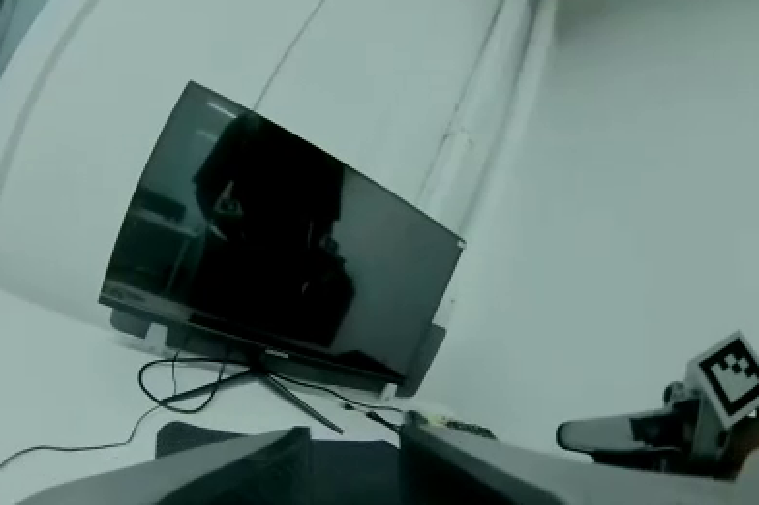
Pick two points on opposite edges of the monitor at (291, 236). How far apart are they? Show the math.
Physical size ~ 38.4 cm
Edge pixels: (242, 356), (326, 152)
Apparent size = sqrt((326 - 242)**2 + (356 - 152)**2) = 221 px
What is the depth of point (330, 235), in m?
0.51
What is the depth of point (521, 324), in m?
0.94
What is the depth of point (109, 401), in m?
0.32
